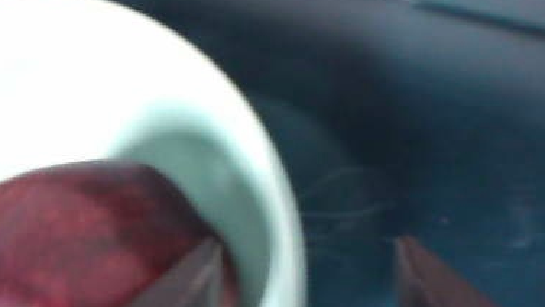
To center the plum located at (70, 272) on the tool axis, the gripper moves 45 mm left and 2 mm down.
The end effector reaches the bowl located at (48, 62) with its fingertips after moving 64 mm left, 23 mm up and 50 mm forward.
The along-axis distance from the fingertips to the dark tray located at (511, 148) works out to 44 mm.
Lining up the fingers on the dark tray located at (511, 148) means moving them 51 mm right and 2 mm up.
